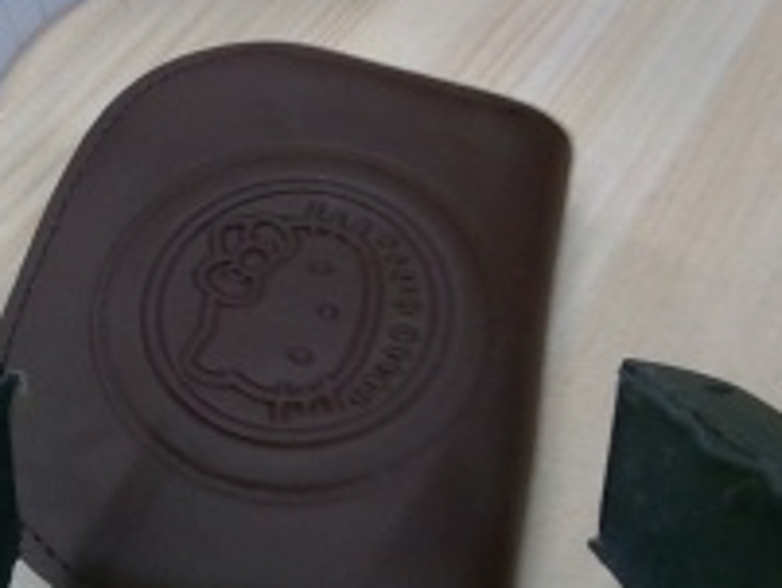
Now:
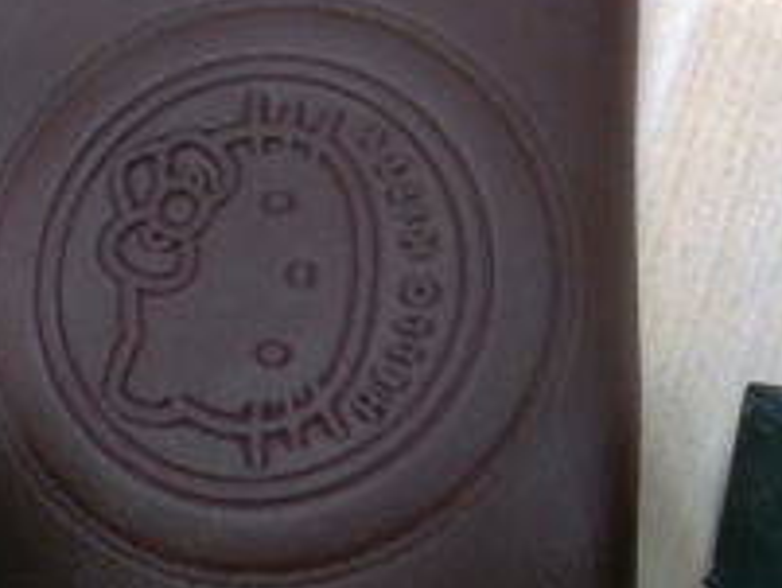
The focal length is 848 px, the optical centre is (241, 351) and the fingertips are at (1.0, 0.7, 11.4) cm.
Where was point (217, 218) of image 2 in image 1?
[279, 269]
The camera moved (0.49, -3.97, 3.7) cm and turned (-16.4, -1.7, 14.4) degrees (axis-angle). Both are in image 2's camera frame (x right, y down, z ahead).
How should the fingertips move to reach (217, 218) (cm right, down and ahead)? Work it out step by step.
Match in image 1: (279, 269)
Lens distortion: small
Without the rotation = (279, 269) rotated by (16.4, 1.7, -14.4) degrees = (253, 1)
Parallax in y = 1 - 218 = -217 px
Pixels from centre = 1 - 351 = -350 px
Depth = (focal length · move down - pixels from centre · move ahead) / parallax = (848 · (-3.97) - (-350) · 3.7) / (-217) = (-3366.56 - (-1295)) / (-217) = -2071.56 / (-217) = 9.5 cm
Right of the camera = (x - centre x) · depth / focal length = (217 - 241) · 9.5 / 848 = -0.3 cm
Down from the camera = (y - centre y) · depth / focal length = (218 - 351) · 9.5 / 848 = -1.5 cm
Offset = (right, down, depth) - fingertips = (-0.3, -1.5, 9.5) - (1.0, 0.7, 11.4) = (-1.3, -2.2, -1.9) cm
Between the fingers? no
